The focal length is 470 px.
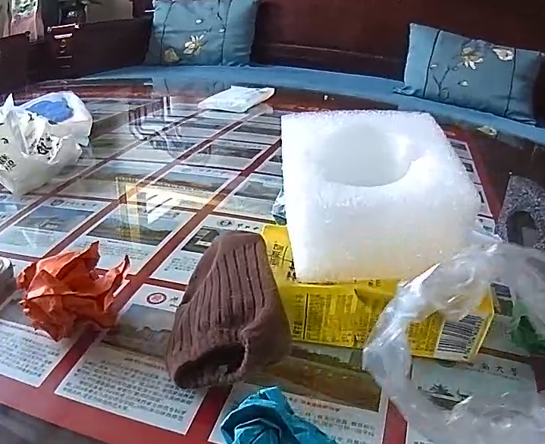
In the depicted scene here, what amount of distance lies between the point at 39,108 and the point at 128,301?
1.467 feet

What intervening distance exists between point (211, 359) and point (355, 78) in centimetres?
166.1

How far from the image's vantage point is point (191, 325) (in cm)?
20.7

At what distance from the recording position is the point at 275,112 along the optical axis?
28.18 inches

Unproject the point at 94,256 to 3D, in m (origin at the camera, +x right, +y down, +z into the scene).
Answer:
(-0.090, 0.014, 0.225)

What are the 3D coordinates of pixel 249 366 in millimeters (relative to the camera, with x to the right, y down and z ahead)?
(-9, 56, 177)

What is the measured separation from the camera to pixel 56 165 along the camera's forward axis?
41.8 cm

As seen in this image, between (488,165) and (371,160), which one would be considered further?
(488,165)

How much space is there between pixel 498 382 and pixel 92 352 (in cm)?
21.1

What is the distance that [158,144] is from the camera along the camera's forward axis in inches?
21.51

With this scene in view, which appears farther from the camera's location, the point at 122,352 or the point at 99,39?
the point at 99,39

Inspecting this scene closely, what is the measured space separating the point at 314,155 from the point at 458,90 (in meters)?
1.462

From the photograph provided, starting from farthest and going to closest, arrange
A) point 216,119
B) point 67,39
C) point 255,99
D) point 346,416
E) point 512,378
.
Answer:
point 67,39 → point 255,99 → point 216,119 → point 512,378 → point 346,416

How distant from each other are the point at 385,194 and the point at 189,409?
0.409 feet

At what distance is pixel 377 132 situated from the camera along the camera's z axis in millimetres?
232

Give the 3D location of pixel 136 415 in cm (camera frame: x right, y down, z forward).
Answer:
(-6.1, 8.1, 18.4)

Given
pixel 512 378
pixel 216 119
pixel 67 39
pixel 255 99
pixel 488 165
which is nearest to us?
pixel 512 378

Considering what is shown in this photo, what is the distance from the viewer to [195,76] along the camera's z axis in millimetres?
1594

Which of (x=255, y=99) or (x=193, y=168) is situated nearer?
(x=193, y=168)

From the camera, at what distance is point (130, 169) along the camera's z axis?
1.528 feet

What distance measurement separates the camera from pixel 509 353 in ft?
0.761

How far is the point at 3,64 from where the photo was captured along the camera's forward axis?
1.479 metres

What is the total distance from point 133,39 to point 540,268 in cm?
208.5
